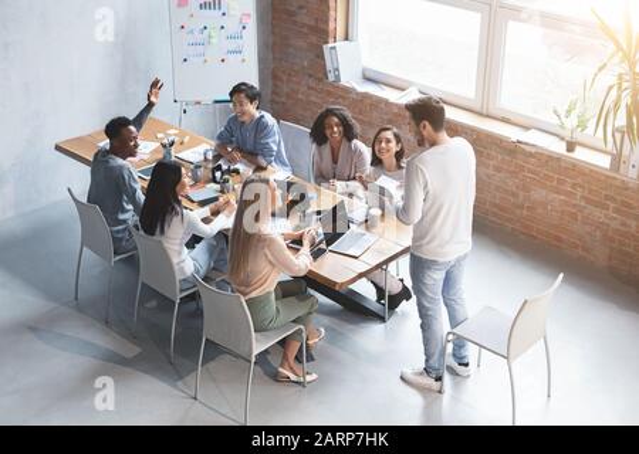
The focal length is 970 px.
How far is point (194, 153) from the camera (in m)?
6.494
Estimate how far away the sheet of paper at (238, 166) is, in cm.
640.0
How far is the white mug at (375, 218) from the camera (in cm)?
555.9
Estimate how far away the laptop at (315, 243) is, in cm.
537.1
